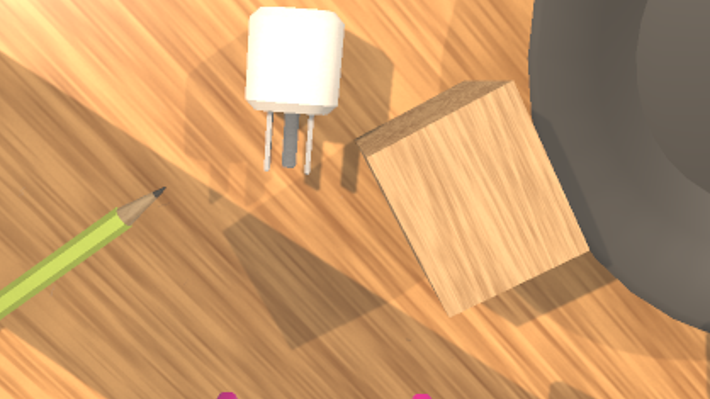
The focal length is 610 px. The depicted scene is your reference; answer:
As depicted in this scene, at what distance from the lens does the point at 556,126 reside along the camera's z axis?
0.193 metres

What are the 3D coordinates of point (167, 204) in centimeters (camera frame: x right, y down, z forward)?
(-6.7, 0.2, 21.2)

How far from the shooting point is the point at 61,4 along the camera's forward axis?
19.7 centimetres

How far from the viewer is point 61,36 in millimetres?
199

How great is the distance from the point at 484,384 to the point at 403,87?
0.116m

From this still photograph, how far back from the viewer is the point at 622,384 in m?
0.236

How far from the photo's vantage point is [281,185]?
21.3cm

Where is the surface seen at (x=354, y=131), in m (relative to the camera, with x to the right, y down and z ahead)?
(-0.001, -0.023, 0.211)

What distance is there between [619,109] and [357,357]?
12.5 centimetres

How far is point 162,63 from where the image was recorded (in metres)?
0.203

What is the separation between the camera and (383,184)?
0.162 m

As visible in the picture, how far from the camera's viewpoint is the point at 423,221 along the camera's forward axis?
0.164 meters
